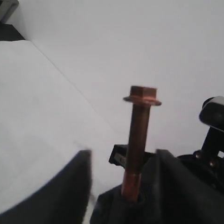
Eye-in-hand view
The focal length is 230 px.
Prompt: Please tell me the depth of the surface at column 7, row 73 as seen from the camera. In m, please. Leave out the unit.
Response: 0.539

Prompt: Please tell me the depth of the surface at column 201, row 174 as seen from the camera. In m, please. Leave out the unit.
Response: 0.170

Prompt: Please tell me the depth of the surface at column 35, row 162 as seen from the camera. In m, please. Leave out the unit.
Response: 0.446

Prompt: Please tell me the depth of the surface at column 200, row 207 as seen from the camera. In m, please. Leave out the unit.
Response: 0.068

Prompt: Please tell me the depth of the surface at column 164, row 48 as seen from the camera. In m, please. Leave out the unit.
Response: 0.576

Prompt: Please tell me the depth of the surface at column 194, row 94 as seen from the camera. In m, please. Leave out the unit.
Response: 0.585

